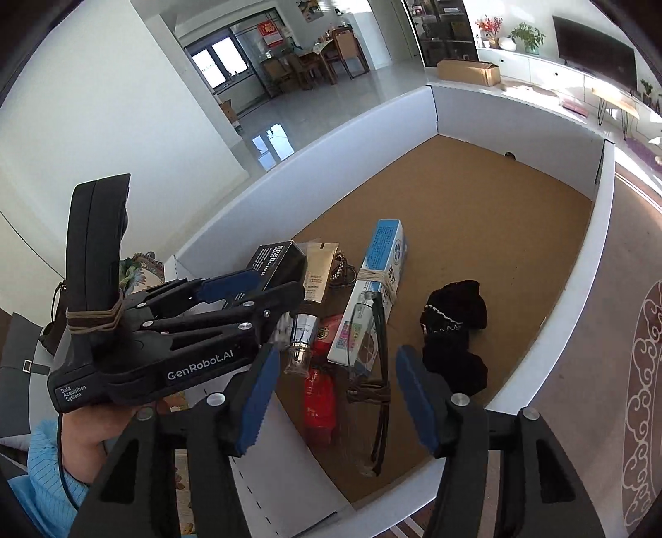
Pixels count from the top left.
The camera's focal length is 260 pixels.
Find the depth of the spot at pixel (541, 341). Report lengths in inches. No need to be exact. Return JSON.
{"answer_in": 4}

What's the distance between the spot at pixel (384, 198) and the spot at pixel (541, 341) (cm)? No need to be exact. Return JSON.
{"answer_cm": 25}

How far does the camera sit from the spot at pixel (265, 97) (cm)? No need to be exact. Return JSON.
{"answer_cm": 392}

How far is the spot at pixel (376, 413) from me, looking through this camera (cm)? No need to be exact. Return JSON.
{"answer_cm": 18}

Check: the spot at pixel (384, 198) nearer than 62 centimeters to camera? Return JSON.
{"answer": true}

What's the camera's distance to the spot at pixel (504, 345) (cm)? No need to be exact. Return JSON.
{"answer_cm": 17}

